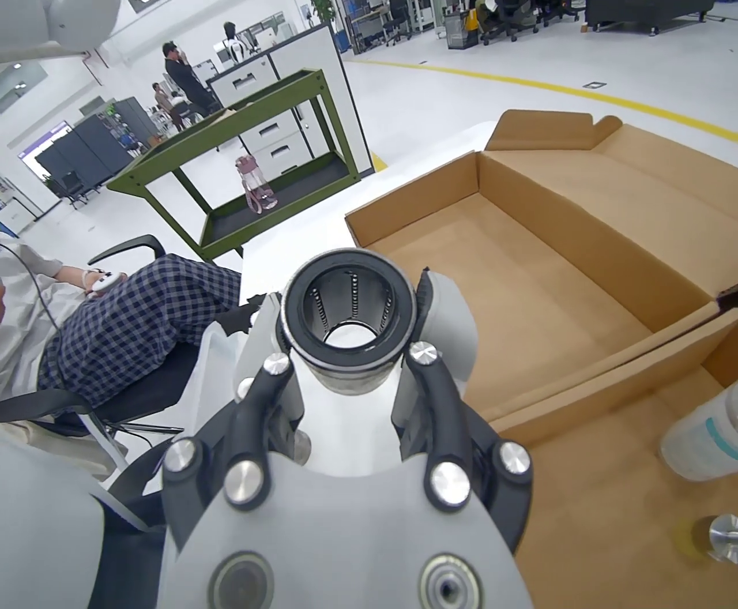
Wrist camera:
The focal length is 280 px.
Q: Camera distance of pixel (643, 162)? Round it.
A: Roughly 0.3m
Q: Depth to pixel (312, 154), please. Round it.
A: Roughly 1.9m
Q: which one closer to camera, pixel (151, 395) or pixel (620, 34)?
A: Pixel (151, 395)
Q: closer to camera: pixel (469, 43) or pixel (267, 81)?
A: Pixel (267, 81)
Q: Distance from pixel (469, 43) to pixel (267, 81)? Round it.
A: Roughly 3.3m
